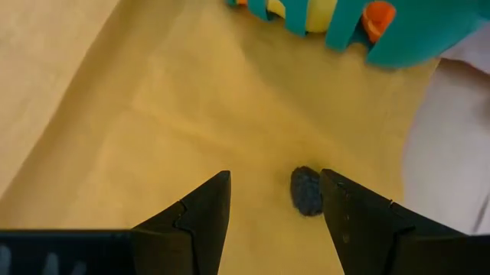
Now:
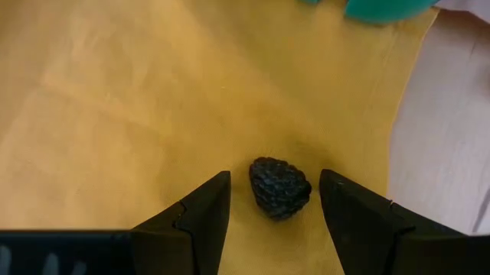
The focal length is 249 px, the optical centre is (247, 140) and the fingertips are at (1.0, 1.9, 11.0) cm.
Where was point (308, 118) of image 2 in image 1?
[334, 139]
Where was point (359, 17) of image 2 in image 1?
[376, 63]
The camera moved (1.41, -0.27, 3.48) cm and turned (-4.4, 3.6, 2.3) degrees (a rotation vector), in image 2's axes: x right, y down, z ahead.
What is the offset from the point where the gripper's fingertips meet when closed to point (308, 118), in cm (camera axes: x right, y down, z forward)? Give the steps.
Same point in image 1: (334, 139)
Lens distortion: small
Corrected for the turn = (334, 139) rotated by (4.4, -3.6, -2.3) degrees = (317, 117)
Disparity in x = 317 - 308 = 9 px, too small to triangulate
Depth ~ 11.9 cm
Right of the camera = (x - centre x) * depth / focal length = (308 - 247) * 11.9 / 249 = 2.9 cm
Down from the camera = (y - centre y) * depth / focal length = (118 - 140) * 11.9 / 249 = -1.1 cm
From the fingertips = (right, down, depth) - fingertips = (2.9, -1.1, 11.9) - (1.0, 1.9, 11.0) = (1.9, -3.0, 0.9) cm
If I closed now, would that point be between the fingertips? no
